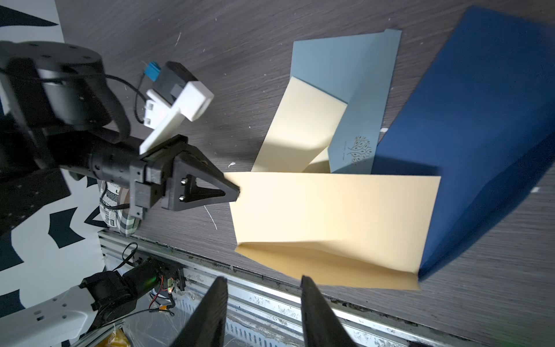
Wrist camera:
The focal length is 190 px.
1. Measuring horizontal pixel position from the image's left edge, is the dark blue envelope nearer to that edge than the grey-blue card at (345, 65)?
no
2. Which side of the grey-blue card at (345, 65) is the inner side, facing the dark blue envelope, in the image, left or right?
right
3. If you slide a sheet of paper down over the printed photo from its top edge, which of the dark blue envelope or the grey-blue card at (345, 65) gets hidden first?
the grey-blue card
